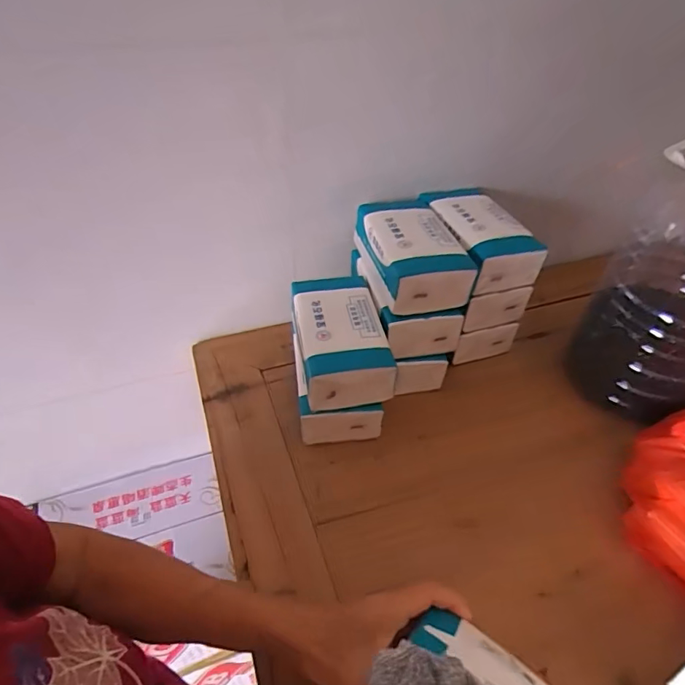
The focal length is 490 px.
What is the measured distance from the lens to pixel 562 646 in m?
0.411

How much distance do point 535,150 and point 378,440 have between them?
535 millimetres

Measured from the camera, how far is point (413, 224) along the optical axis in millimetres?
568

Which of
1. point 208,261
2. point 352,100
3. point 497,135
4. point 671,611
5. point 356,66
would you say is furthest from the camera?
point 497,135

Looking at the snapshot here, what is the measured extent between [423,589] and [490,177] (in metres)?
0.662

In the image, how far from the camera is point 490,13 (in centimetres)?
45.5

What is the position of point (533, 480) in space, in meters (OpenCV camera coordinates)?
(0.202, 0.146, 0.515)

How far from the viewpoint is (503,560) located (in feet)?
1.519

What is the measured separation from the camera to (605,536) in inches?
18.77

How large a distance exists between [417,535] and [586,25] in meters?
0.587

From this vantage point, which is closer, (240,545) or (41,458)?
(240,545)

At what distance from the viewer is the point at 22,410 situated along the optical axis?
66.8cm

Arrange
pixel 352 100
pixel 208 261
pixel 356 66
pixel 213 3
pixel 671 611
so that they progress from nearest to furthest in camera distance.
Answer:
pixel 213 3, pixel 671 611, pixel 356 66, pixel 352 100, pixel 208 261

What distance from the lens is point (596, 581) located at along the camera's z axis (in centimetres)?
44.7

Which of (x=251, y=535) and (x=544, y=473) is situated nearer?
(x=251, y=535)

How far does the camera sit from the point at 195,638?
1.208ft

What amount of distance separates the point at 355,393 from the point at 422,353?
11.6cm

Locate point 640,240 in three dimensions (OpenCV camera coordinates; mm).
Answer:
(361, -123, 590)

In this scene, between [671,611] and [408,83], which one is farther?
[408,83]

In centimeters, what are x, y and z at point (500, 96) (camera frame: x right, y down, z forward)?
(20.3, -31.4, 62.2)

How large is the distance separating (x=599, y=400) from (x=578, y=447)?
0.288ft

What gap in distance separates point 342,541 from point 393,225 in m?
0.347

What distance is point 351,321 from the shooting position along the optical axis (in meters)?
0.528
